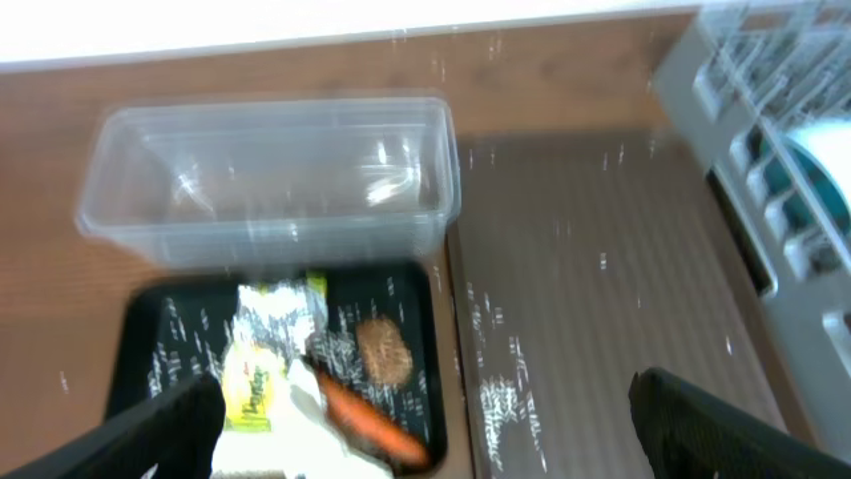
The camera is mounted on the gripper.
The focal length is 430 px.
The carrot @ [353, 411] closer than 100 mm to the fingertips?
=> no
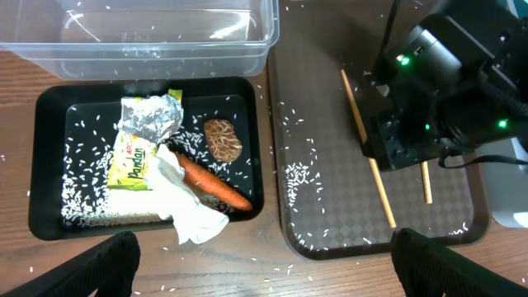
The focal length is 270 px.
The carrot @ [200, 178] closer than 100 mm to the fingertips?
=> no
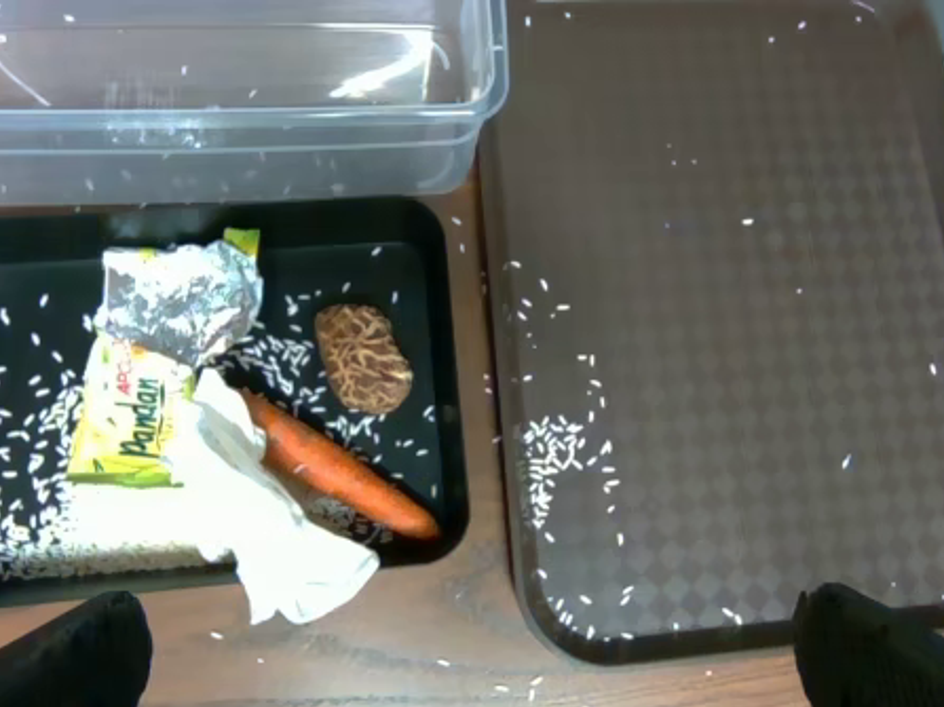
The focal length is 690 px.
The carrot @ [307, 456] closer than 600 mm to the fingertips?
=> yes
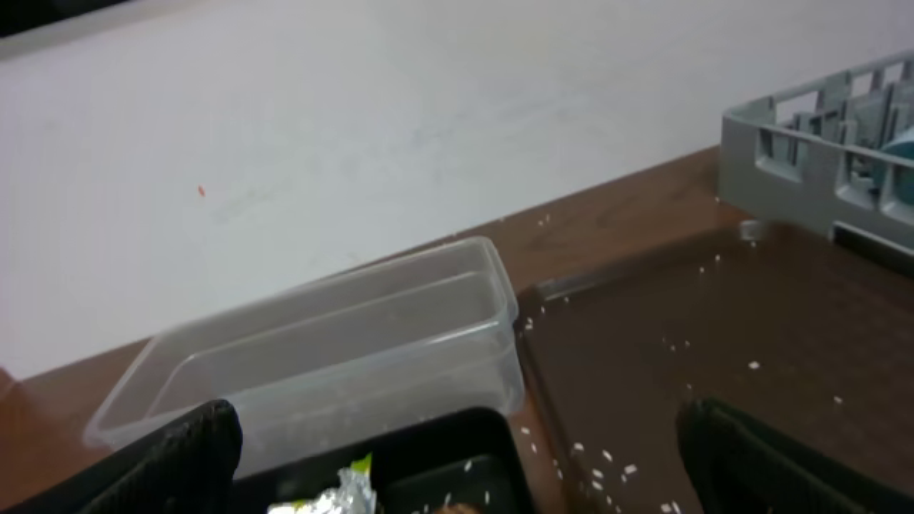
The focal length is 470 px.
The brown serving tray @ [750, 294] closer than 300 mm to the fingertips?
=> no
